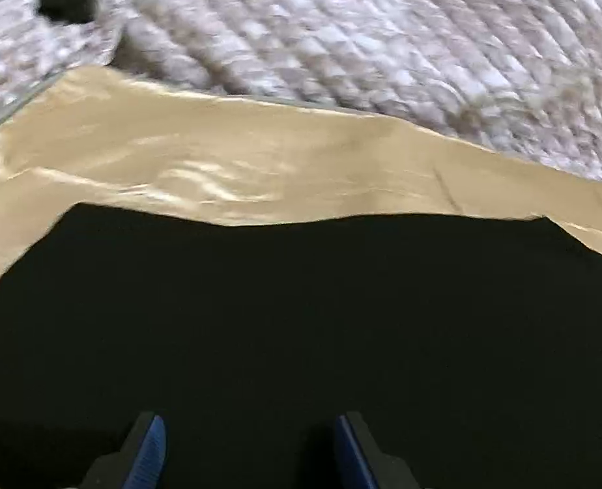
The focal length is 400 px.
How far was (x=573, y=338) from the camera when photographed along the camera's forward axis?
162 millimetres

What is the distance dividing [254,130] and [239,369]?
0.923 ft

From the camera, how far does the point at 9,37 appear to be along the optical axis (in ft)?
0.944

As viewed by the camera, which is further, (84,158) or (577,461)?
(84,158)

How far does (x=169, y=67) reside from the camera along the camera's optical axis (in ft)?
1.485

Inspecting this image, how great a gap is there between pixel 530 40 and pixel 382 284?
461 mm

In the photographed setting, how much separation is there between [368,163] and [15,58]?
357 mm

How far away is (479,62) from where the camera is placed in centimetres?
44.2

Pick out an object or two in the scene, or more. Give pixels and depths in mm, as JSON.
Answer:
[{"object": "golden satin sheet", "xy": [123, 161], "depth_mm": 275}]

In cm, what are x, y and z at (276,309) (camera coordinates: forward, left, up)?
(15.7, 1.0, -2.6)

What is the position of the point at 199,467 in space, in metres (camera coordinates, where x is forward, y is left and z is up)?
(0.098, 0.028, -0.063)

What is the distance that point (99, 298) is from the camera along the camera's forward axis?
149 millimetres

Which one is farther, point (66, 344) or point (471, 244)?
point (471, 244)

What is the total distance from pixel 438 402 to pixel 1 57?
436 mm

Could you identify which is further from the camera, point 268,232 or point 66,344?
point 268,232

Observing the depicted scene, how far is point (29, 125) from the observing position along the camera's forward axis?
11.30 inches

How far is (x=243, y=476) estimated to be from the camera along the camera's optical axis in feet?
0.321

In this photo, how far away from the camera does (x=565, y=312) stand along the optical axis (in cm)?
17.7
